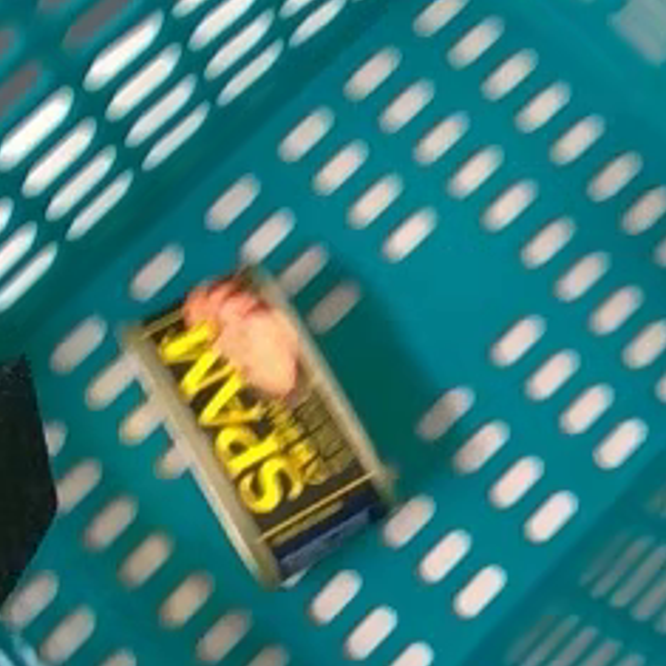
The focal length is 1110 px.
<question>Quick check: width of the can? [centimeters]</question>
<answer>5.0 cm.</answer>
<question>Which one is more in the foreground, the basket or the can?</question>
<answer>The can.</answer>
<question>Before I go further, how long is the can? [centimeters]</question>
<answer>9.2 cm.</answer>
